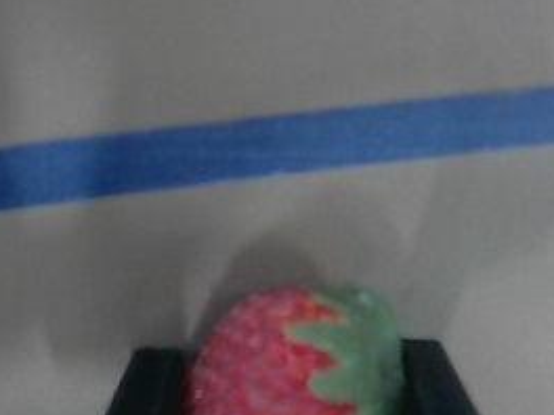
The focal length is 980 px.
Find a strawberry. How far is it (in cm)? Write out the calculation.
Position in the image: (294, 378)
Edge pixels: (187, 400), (397, 400)
Span in pixels = 397 − 187 = 210 px
Real span ≈ 2.9 cm
Distance = focal length × real span / span in pixels = 980 × 2.9 / 210 = 13.5 cm
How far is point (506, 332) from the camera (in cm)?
16.3
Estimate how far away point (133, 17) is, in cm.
11.7
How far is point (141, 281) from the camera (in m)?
0.138
